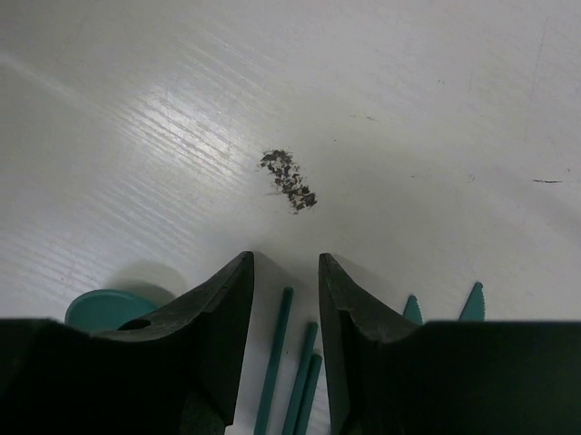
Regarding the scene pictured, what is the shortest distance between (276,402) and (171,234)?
0.089 metres

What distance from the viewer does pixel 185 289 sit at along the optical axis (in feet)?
0.495

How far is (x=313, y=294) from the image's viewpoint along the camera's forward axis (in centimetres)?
15.5

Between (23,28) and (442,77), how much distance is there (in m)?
0.167

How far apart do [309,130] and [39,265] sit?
12.4cm

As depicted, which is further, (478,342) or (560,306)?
(560,306)

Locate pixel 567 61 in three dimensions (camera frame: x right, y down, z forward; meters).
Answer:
(0.116, -0.066, 0.152)

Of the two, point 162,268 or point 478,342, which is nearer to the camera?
point 478,342

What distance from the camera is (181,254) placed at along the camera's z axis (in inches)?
5.87

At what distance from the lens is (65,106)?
139mm

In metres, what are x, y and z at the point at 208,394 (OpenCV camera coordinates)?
(-0.021, 0.042, 0.082)

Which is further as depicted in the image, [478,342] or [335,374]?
[335,374]

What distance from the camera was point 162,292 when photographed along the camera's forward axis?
15.0 cm

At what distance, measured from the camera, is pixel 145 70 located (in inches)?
5.51

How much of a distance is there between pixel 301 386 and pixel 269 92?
128 millimetres

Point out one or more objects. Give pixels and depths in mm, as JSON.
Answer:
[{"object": "spoon bowl", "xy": [107, 309], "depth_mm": 143}]

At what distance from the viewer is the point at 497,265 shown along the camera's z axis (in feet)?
0.526

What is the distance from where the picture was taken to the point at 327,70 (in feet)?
0.476
